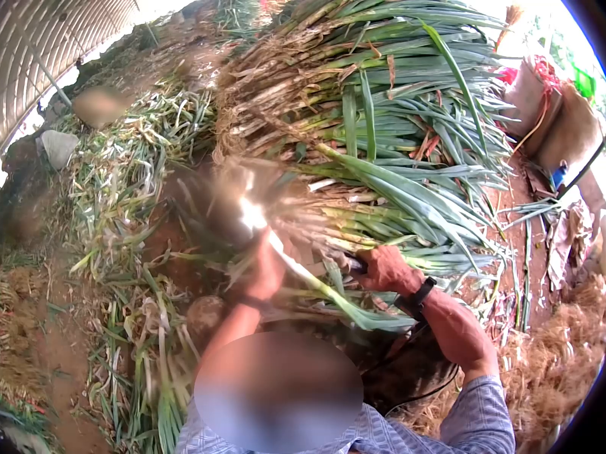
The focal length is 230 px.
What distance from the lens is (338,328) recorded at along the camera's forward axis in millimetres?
808

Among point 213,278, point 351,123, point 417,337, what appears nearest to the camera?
point 417,337

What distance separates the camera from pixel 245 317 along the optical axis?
0.412 m

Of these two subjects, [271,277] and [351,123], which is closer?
[271,277]

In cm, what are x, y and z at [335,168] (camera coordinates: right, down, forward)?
(9.2, -16.0, 62.0)

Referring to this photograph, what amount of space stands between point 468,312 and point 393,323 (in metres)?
0.294

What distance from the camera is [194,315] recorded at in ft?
1.361

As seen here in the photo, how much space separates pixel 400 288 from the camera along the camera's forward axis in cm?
38.7

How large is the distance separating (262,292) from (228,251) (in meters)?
0.601

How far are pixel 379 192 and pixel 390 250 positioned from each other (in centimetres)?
18.2

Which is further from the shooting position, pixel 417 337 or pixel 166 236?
pixel 166 236

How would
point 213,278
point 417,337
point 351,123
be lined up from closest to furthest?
point 417,337, point 351,123, point 213,278

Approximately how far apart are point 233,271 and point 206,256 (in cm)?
17.7

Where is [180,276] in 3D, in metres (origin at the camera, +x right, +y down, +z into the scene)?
(-0.553, 0.233, 0.941)

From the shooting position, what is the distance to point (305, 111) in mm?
603

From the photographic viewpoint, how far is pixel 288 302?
2.706ft

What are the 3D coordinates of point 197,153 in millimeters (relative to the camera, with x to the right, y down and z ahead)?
(-634, -447, 1259)

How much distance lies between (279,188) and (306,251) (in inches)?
7.60

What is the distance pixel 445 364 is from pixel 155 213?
1.361 meters

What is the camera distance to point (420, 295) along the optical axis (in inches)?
14.33

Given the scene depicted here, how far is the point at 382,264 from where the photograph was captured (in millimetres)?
413

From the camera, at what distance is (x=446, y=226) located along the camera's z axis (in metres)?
0.512
